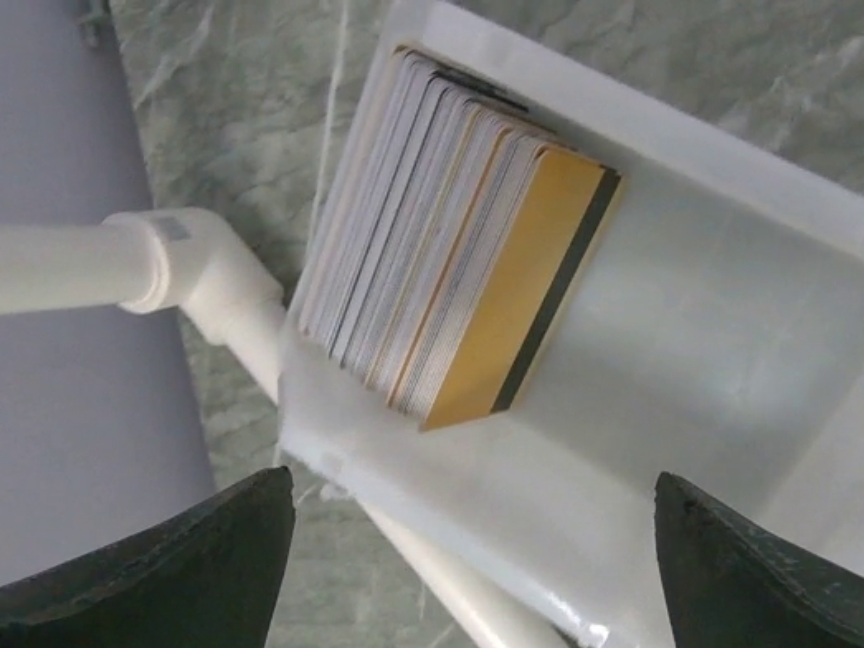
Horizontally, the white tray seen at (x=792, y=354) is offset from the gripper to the right.
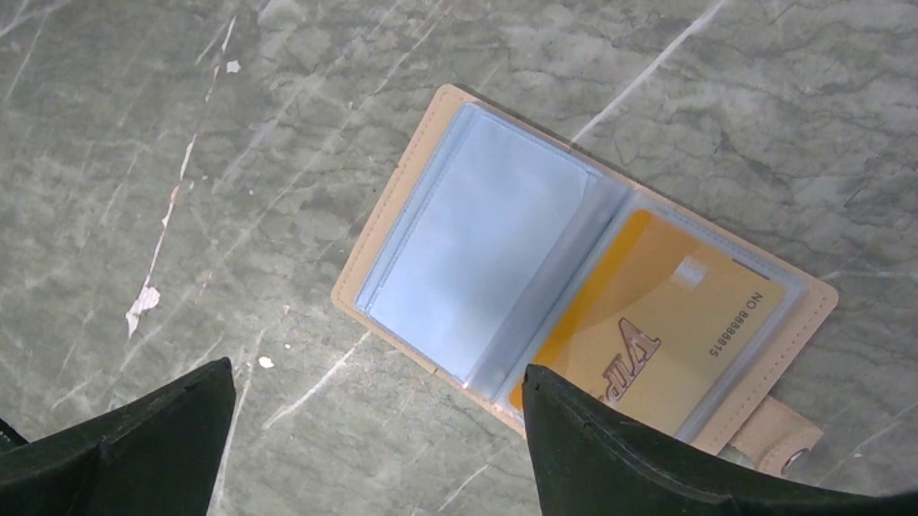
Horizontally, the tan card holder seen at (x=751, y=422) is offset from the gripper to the right.
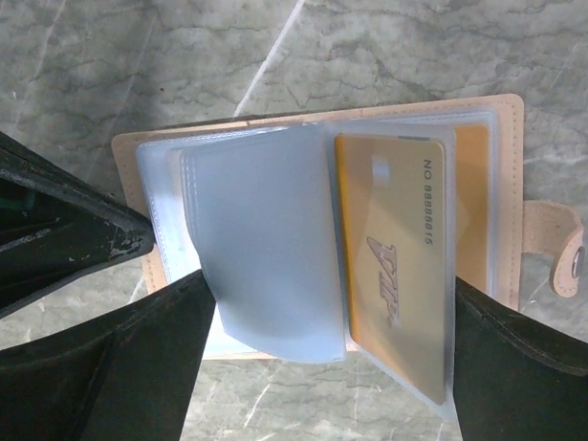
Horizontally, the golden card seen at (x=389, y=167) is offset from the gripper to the right.
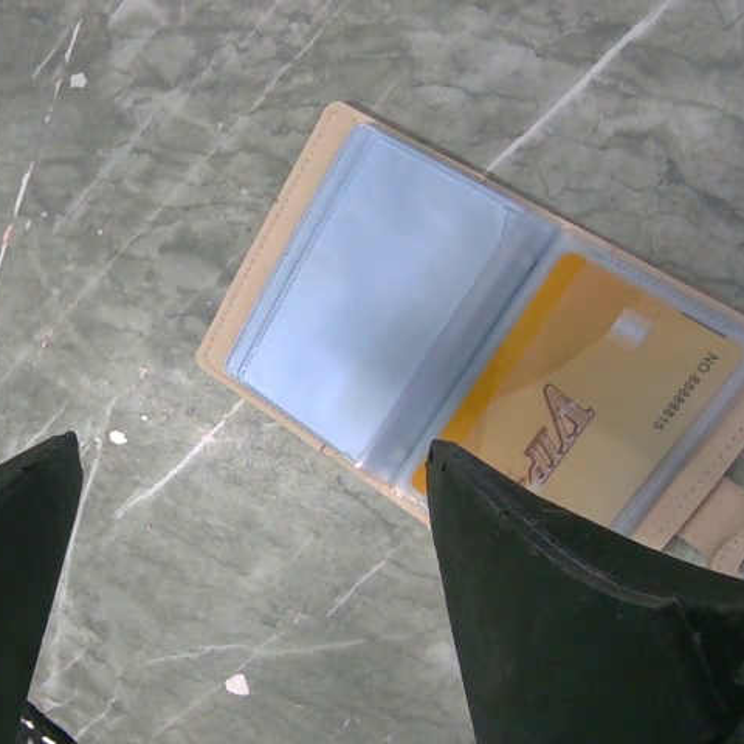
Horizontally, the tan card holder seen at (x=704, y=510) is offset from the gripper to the right.
